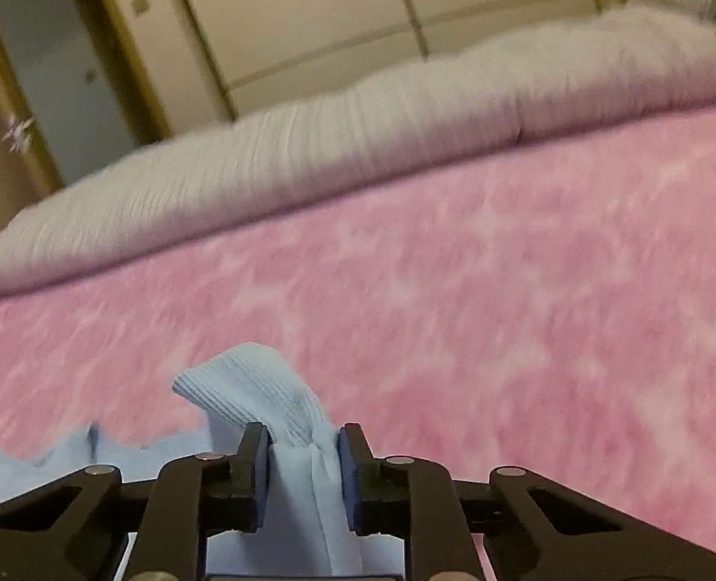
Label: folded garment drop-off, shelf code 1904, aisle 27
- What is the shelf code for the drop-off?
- The shelf code is 1904.
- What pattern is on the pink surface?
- Blotchy pink and white
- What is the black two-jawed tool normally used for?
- It is used for gripping and holding things.
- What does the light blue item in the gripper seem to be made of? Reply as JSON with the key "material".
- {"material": "fabric"}
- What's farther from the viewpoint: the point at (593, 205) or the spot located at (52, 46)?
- The spot located at (52, 46).
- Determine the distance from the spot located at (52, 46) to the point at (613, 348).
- About 370.6cm.
